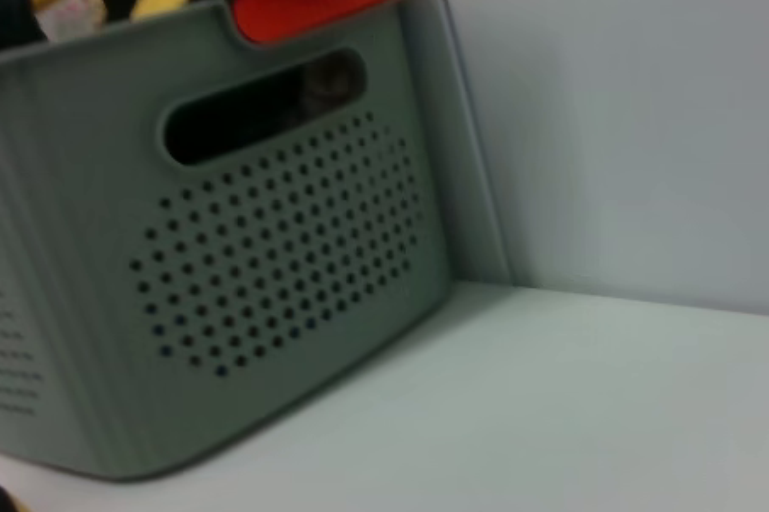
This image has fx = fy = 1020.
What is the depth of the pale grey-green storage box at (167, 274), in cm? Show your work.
Physical size ~ 19.7 cm
Edges: (118, 26), (203, 453)
Size in the image = sqrt((203 - 118)**2 + (453 - 26)**2) = 435 px
Depth = focal length * physical size / size in the image = 1020 * 19.7 / 435 = 46.2 cm
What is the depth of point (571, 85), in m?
0.53
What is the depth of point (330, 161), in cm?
51.6
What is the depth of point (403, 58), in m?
0.55
